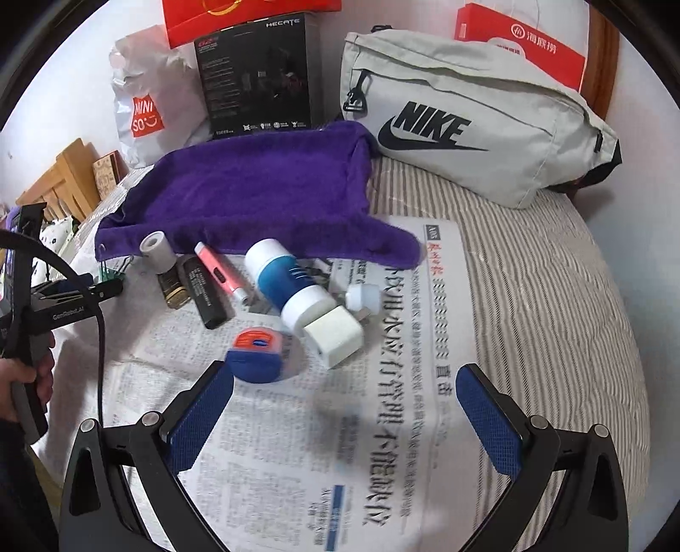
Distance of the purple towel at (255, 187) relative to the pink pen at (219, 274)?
0.147m.
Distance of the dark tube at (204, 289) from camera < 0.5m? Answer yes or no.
Yes.
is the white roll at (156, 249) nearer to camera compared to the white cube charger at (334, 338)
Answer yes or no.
No.
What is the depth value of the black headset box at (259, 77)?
0.319m.
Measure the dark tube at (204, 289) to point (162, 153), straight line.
0.415m.
